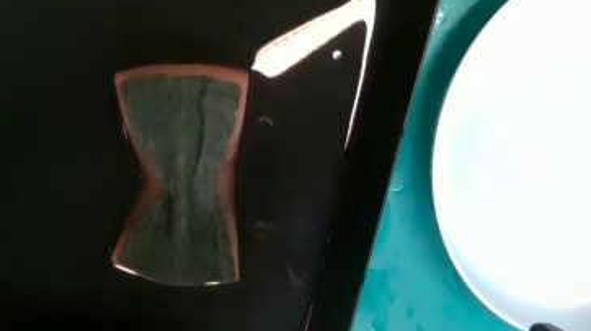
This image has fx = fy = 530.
Question: What's the depth to the shiny black rectangular tray located at (33, 28) (cm)? Number only.
Answer: 21

Question: What's the depth to the hourglass-shaped green scouring sponge located at (182, 175) (cm)? Number only.
Answer: 21

Question: What's the depth to the spot at pixel (164, 90) (cm)? Number only.
Answer: 21

Question: What's the depth to the spot at pixel (12, 132) (cm)? Number only.
Answer: 22

Question: What's the depth to the spot at pixel (284, 287) (cm)? Number only.
Answer: 26

Question: What's the depth to the spot at pixel (495, 12) (cm)? Number only.
Answer: 25

Question: How much distance separates the camera from the spot at pixel (190, 57) (cm)? Number only.
Answer: 23

Question: Estimate how far from the lens the spot at pixel (190, 302) is. Use cm. Number only.
Answer: 25

